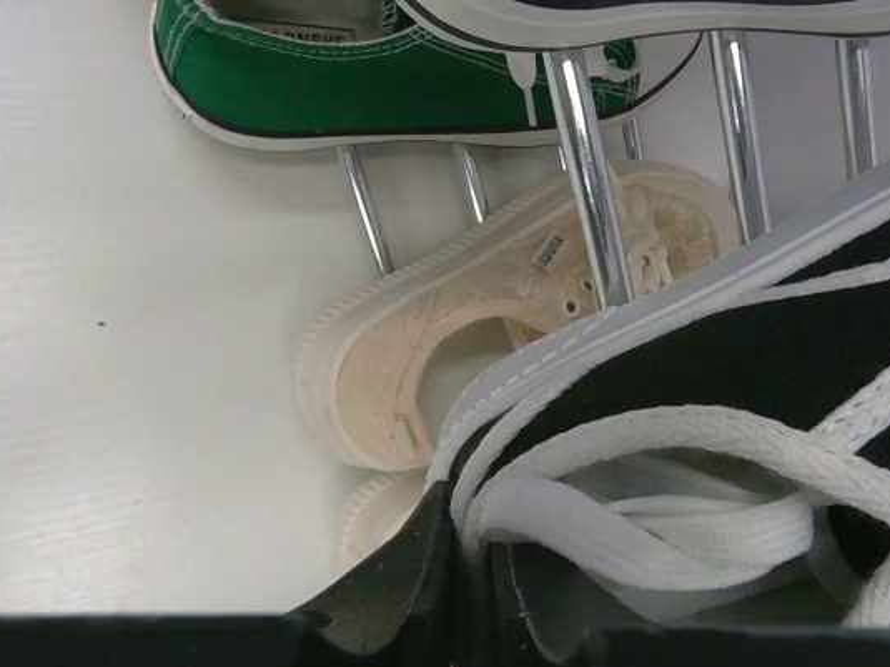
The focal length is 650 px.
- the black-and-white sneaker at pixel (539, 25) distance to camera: 5 inches
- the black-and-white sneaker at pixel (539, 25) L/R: Right
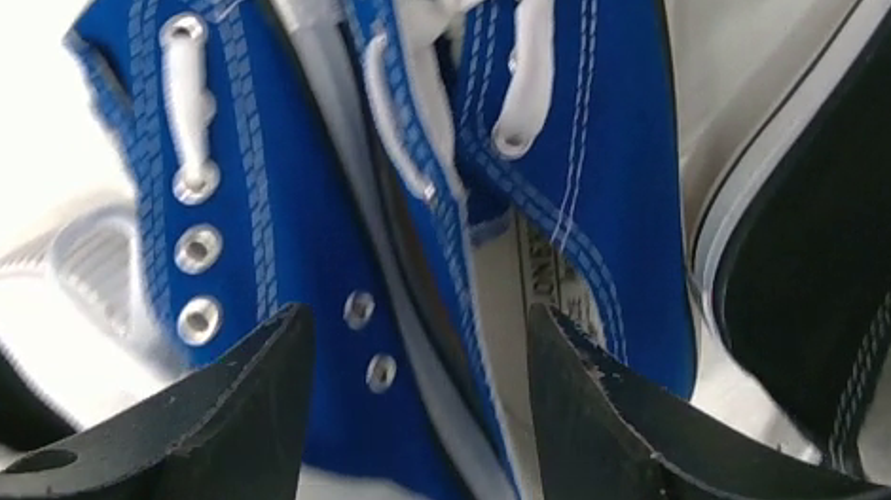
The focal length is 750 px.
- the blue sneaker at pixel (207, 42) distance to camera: 7 inches
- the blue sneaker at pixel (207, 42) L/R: Left
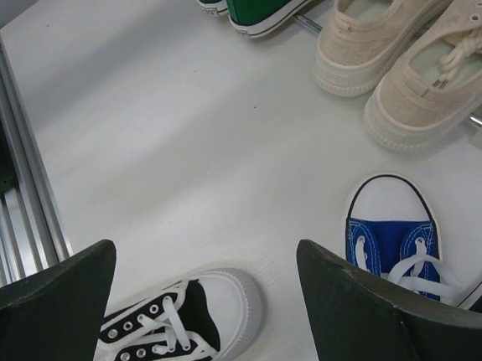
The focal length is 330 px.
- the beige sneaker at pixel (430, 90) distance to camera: 10 inches
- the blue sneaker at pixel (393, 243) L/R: Right
